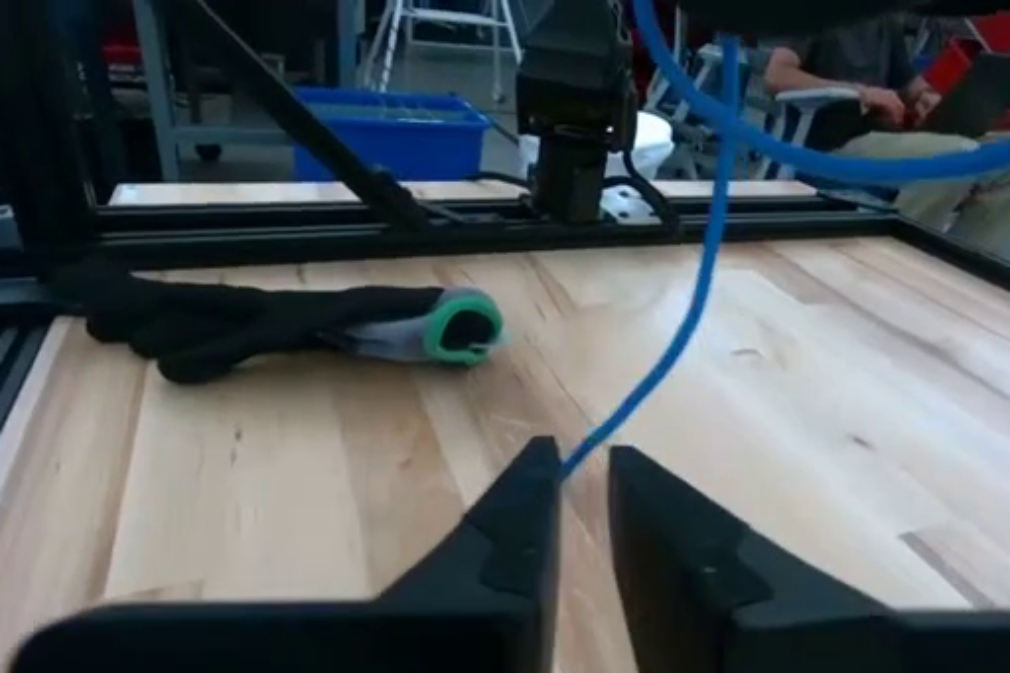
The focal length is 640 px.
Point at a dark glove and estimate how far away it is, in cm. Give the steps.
Location: (200, 326)
Edge pixels: (87, 319), (490, 347)
Span in pixels = sqrt((490 - 87)^2 + (347 - 319)^2) = 404 px
Physical span ≈ 21.3 cm
Depth = focal length * physical span / span in pixels = 640 * 21.3 / 404 = 33.7 cm
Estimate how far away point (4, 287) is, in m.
0.371
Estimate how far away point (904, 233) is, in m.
0.645
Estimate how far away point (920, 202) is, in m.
1.739
